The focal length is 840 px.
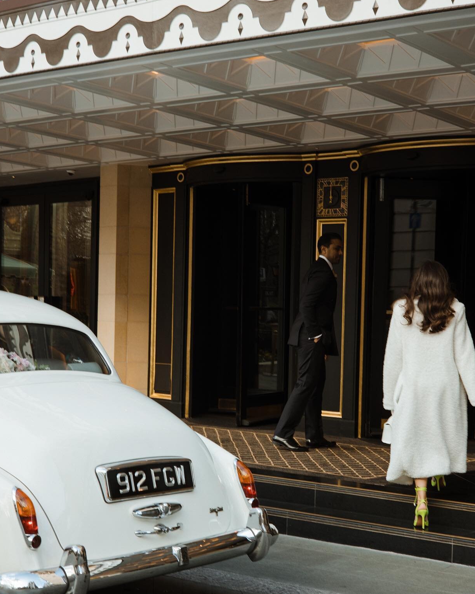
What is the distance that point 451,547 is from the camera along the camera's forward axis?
226 inches

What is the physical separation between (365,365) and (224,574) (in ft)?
14.6

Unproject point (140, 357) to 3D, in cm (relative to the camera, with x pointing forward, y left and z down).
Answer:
(1160, 134, 84)

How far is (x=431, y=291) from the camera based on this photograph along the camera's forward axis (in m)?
5.89

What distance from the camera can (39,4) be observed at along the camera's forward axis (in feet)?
22.5

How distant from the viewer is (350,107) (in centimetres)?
766

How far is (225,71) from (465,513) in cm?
387

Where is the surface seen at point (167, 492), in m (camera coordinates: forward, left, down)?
(4.18, 0.35, 0.97)

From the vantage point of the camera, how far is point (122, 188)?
11400 mm

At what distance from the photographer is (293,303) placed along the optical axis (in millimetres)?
10097

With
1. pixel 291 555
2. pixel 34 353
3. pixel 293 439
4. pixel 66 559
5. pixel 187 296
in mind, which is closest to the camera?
pixel 66 559

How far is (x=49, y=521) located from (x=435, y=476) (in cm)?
345

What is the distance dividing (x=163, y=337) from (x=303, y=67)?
5546 millimetres

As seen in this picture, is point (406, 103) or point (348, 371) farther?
point (348, 371)

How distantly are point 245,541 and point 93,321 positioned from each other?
869cm

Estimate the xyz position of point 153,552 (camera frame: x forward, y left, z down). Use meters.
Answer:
(3.99, 0.40, 1.22)

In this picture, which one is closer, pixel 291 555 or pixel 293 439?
pixel 291 555

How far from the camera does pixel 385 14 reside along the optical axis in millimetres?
5129

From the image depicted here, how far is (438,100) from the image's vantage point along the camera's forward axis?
23.6ft

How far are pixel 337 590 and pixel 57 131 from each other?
6.04m

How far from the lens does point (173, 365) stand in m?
11.0

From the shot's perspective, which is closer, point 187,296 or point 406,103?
point 406,103

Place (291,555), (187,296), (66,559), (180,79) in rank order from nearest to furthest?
(66,559) → (291,555) → (180,79) → (187,296)
